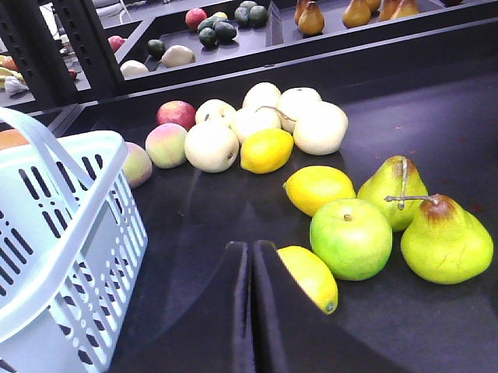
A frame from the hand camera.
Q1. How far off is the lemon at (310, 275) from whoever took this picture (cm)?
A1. 35.1

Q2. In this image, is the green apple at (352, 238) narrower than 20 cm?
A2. yes

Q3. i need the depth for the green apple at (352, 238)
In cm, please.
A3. 35.8

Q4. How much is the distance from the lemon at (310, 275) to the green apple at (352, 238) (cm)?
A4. 5.2

